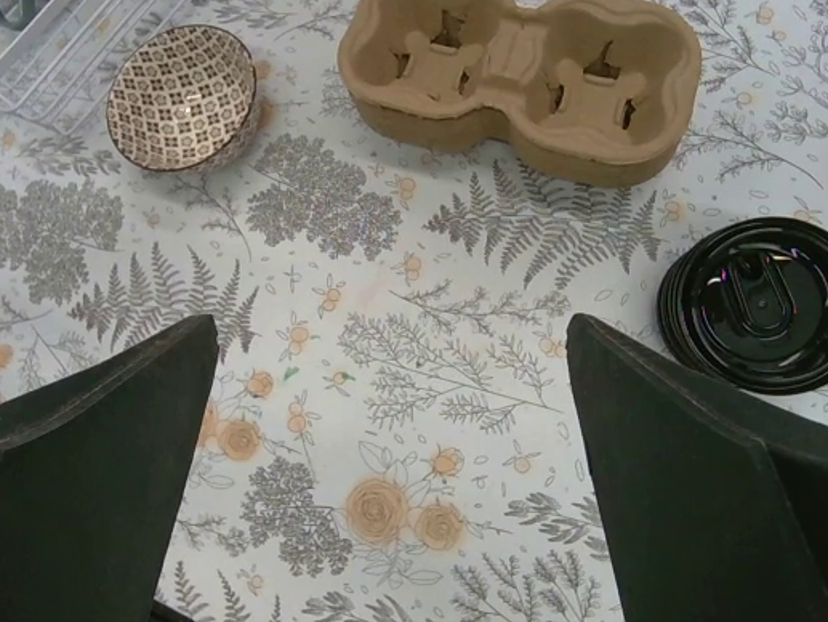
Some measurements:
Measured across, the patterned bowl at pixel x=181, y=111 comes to 11 centimeters.
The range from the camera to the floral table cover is 41 centimeters.
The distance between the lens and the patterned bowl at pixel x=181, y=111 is 50 centimeters.
